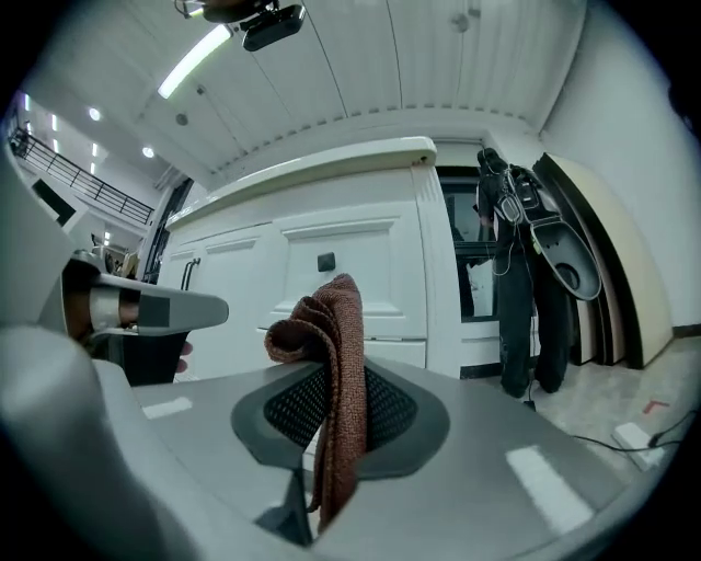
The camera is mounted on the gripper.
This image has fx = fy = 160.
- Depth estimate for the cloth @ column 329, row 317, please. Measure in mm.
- It's roughly 97mm from the lens.
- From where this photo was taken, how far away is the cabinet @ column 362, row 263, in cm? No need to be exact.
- The camera is 27cm from the cabinet @ column 362, row 263.
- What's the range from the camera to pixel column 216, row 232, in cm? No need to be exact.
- It's 39cm away.
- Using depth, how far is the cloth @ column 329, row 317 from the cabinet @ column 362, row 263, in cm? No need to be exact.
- Straight line: 18cm.
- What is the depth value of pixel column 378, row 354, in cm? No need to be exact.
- The depth is 22cm.
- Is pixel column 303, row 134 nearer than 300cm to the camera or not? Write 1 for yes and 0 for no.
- 1
